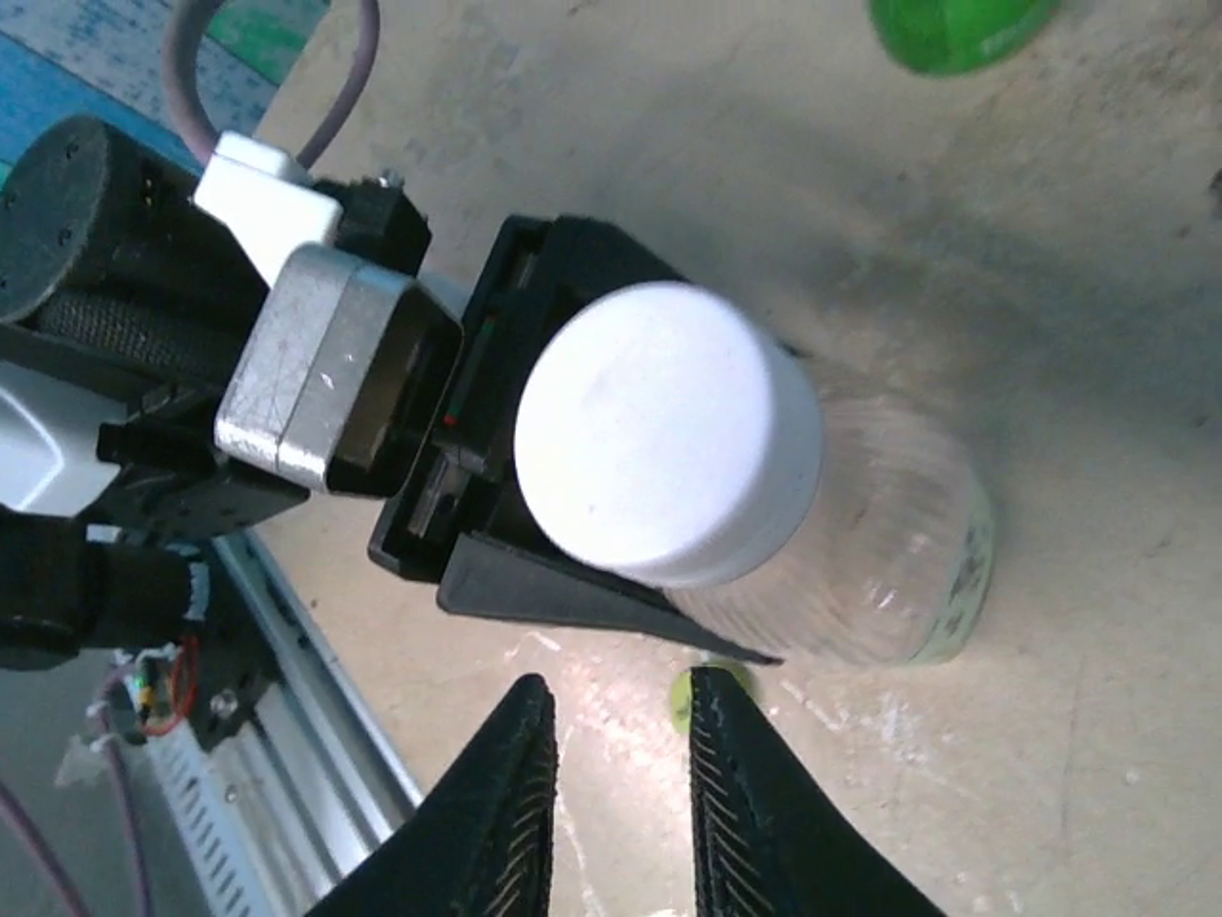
<question>For a narrow frame that holds only half the photo, right or left, which half should go in so the green bottle located at (936, 37) is excluded?</question>
<answer>left</answer>
<question>If I poke the green bottle located at (936, 37) on its right side, will it slide toward the centre of the photo?</question>
<answer>yes</answer>
<question>Switching sharp focus from the white cap located at (669, 440) to the green bottle located at (936, 37), should the focus distance move farther or nearer?</question>
<answer>farther</answer>
<question>Of the statements the green bottle located at (936, 37) is nearer or the white cap located at (669, 440) is nearer, regarding closeness to the lens, which one is an error?</question>
<answer>the green bottle is nearer</answer>
